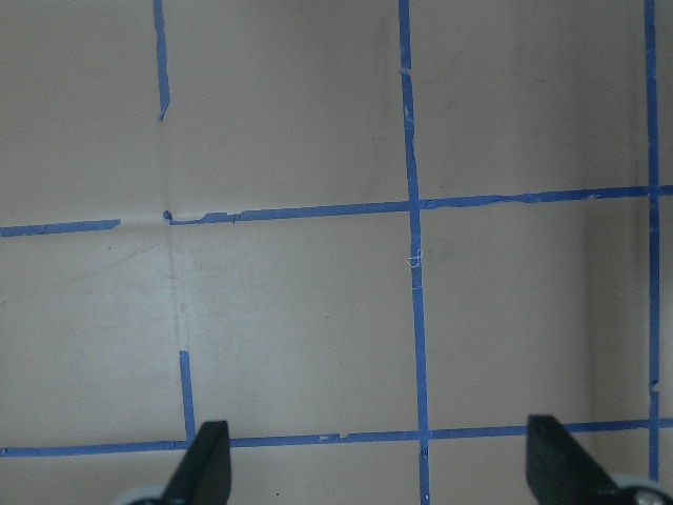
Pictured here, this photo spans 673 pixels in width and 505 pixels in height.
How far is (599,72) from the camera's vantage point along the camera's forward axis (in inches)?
18.66

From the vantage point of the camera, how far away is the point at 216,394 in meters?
0.509

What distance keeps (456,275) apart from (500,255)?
4.7 centimetres

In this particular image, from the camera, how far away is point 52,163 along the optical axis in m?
0.494

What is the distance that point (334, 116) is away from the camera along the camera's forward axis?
48.4cm

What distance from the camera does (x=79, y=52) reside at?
0.485m

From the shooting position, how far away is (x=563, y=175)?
0.483 meters

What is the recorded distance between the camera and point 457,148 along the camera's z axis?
484 millimetres

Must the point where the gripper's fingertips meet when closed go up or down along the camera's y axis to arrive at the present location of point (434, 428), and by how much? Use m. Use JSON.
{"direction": "down", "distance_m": 0.124}

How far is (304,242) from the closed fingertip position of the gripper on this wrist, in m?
0.345

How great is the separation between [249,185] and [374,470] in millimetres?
323

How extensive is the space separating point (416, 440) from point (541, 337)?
0.544ft

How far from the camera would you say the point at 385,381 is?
0.505 meters

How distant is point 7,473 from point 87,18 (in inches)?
19.04

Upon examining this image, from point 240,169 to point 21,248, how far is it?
24.1 cm

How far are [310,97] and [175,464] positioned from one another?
406 mm

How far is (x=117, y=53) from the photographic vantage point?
484 millimetres

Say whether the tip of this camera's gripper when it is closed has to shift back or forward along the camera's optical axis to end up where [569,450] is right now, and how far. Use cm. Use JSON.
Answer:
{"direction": "back", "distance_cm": 3.9}

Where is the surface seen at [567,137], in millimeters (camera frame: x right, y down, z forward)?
(225, -115, 480)

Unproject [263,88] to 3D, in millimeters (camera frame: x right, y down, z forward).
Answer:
(-74, -163, 484)

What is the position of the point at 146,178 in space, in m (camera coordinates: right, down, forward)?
(-0.193, -0.076, 0.493)

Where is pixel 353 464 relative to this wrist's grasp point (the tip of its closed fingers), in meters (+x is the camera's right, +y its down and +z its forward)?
(0.004, 0.163, 0.352)
